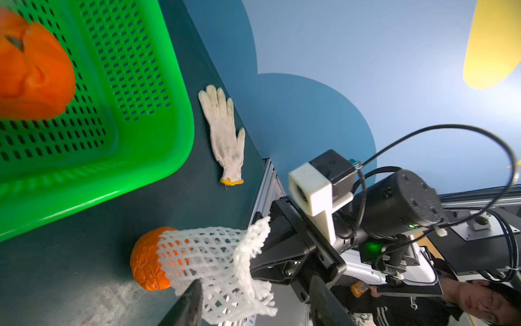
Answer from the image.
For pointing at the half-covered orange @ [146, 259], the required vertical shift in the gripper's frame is down.
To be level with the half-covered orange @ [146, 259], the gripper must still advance 0.073m.
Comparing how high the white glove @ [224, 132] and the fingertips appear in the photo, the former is higher.
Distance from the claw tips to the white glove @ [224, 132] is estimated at 0.345m.
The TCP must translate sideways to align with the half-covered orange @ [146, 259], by 0.118m to the left.
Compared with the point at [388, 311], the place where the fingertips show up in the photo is higher.
